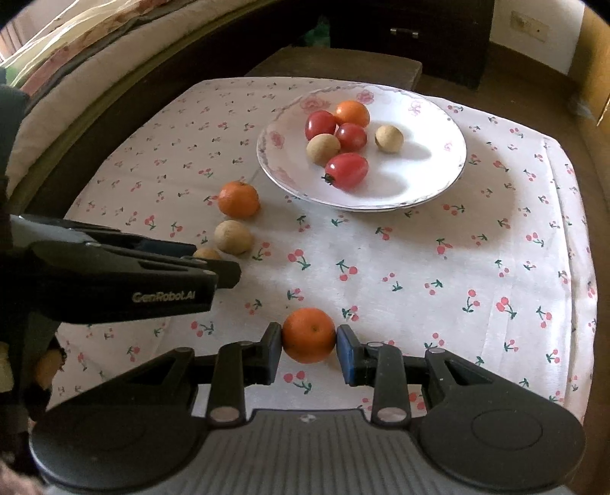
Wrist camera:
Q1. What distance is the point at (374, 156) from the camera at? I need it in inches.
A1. 9.7 inches

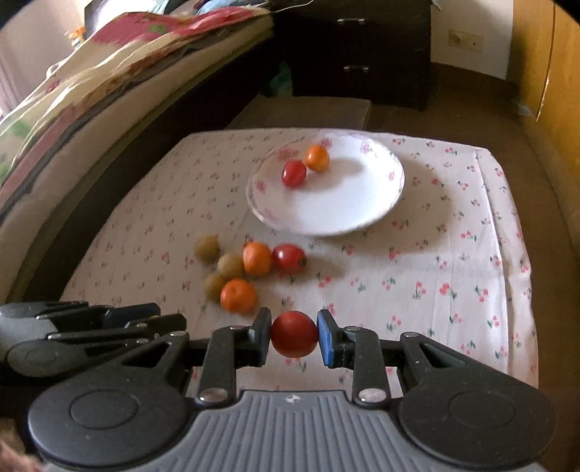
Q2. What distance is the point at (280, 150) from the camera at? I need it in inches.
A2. 14.0 inches

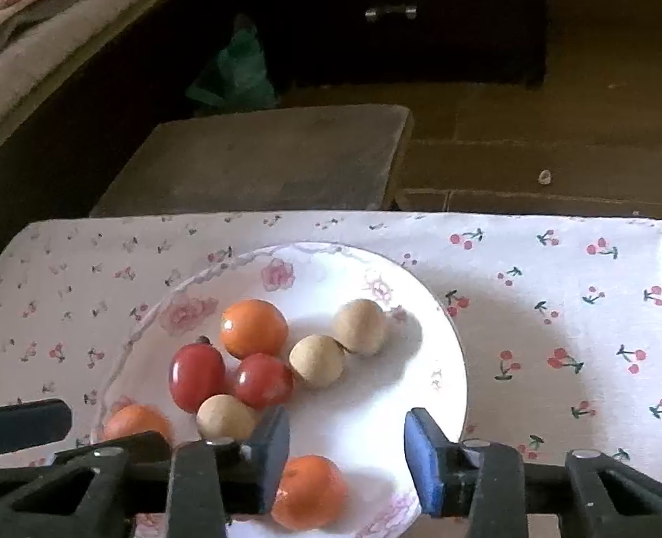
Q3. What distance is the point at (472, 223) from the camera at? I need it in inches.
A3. 11.7 inches

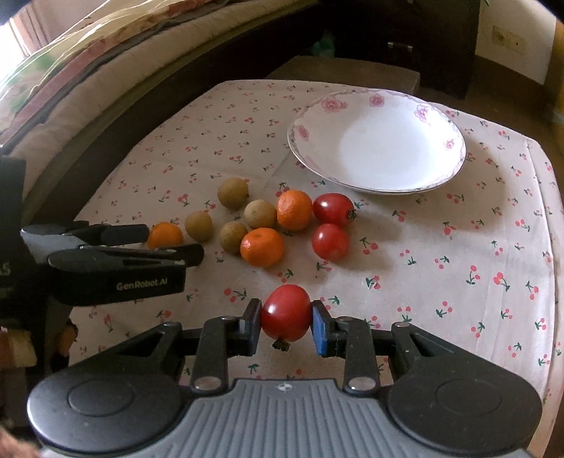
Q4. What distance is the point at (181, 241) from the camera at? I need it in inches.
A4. 9.2 inches

